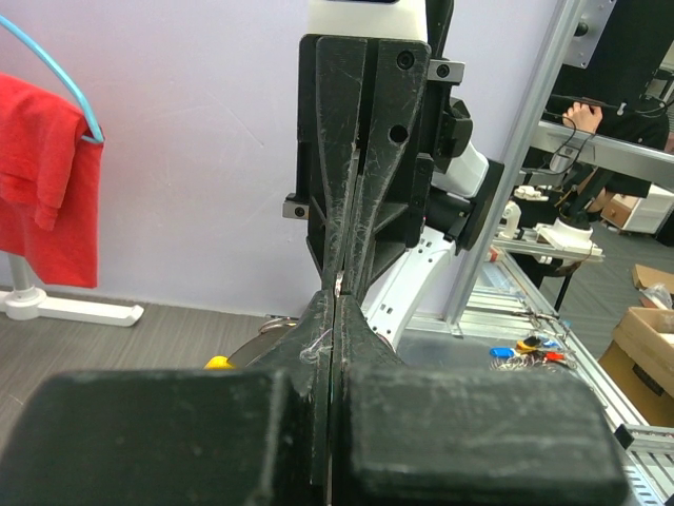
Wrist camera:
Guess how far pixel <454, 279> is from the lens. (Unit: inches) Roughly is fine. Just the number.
33

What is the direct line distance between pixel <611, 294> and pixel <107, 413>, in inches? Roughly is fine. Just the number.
136

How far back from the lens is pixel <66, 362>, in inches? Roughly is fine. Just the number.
24

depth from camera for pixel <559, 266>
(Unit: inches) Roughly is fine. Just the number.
56

